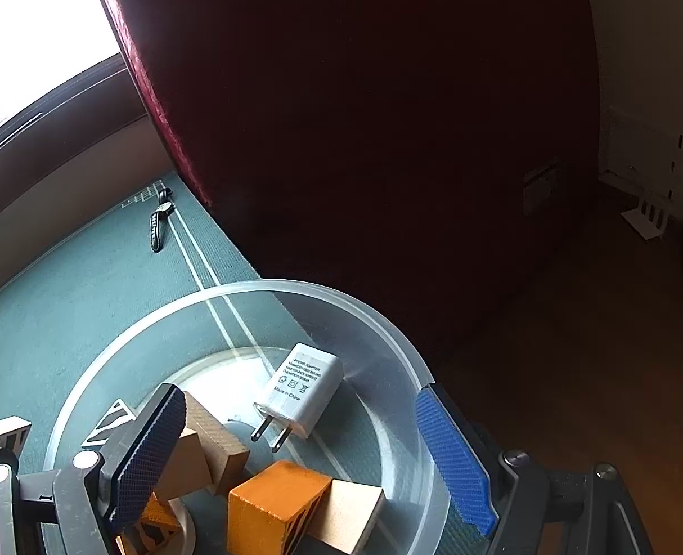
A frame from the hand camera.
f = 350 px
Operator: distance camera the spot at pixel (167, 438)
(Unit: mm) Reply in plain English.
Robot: The spot at pixel (167, 438) sits 88 mm from the camera.
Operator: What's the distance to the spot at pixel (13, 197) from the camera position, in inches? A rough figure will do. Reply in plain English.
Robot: The distance between the lens and the spot at pixel (13, 197) is 17 in.
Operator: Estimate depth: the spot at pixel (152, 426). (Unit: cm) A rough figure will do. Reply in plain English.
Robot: The spot at pixel (152, 426) lies at roughly 8 cm from the camera.
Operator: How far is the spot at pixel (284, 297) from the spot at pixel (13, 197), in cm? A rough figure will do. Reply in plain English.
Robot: The direct distance between the spot at pixel (284, 297) and the spot at pixel (13, 197) works out to 65 cm.
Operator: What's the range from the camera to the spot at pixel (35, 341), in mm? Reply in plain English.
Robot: The distance from the camera to the spot at pixel (35, 341) is 274 mm.
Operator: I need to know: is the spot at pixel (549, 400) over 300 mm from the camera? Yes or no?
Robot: Yes
